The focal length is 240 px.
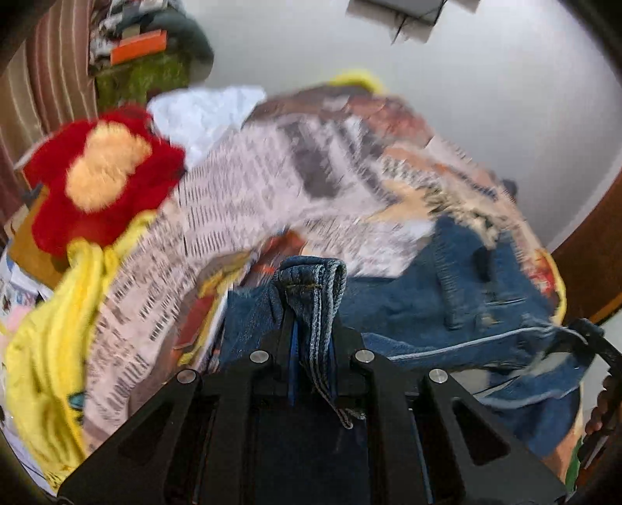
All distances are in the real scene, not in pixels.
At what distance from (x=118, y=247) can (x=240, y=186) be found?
0.181m

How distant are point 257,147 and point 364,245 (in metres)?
0.233

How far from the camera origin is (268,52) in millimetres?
946

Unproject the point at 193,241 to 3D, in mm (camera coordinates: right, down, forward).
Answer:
(-125, -9, 231)

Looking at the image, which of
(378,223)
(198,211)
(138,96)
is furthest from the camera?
(138,96)

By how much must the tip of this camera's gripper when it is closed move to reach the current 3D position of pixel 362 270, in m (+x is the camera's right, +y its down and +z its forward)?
(0.051, -0.014, 0.105)

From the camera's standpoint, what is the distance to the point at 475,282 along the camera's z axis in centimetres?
19.5

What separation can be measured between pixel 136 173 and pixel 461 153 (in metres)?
0.749

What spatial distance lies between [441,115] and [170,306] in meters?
1.443

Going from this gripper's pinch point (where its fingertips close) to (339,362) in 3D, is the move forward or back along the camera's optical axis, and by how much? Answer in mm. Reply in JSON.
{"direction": "back", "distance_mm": 53}

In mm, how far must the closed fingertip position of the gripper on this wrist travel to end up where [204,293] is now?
110

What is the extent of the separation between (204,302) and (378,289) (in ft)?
0.508

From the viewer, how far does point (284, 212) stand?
0.294 meters

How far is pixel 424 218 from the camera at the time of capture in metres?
0.294

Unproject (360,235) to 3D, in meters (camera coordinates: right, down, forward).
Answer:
(0.056, -0.017, 0.269)

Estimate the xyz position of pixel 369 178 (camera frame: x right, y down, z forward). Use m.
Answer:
(0.098, -0.120, 0.381)

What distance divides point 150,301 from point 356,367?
197mm

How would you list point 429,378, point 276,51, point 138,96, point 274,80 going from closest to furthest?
point 429,378 → point 138,96 → point 276,51 → point 274,80

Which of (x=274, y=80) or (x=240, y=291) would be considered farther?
(x=274, y=80)

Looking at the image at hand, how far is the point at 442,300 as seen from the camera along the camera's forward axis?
193 millimetres

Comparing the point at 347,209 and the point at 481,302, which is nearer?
the point at 481,302

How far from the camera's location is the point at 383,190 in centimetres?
36.7

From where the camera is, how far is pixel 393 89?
1.001 m

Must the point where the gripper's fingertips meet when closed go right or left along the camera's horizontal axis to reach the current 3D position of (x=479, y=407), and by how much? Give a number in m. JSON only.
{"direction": "right", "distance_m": 0.050}

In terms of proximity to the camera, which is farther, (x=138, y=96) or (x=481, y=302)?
(x=138, y=96)

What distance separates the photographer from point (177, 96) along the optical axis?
1.584ft

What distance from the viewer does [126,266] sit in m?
0.190
